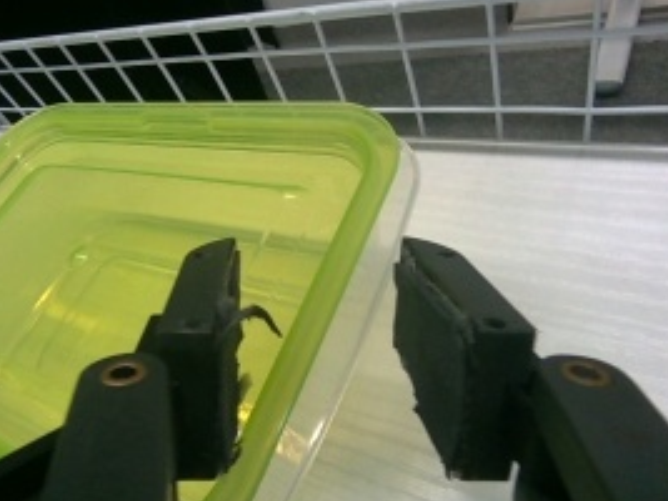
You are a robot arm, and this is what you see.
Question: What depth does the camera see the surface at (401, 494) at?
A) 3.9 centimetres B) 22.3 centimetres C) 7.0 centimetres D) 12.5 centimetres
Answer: D) 12.5 centimetres

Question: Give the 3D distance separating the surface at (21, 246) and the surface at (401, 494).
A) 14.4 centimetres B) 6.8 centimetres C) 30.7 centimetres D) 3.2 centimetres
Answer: A) 14.4 centimetres

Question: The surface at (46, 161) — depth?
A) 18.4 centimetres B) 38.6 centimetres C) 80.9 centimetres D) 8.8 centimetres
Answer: A) 18.4 centimetres

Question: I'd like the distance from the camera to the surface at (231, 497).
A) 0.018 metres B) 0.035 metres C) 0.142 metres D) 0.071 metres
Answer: D) 0.071 metres

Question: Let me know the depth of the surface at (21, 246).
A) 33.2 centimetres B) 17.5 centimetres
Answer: B) 17.5 centimetres

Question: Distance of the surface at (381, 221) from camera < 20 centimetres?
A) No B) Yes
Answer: B) Yes

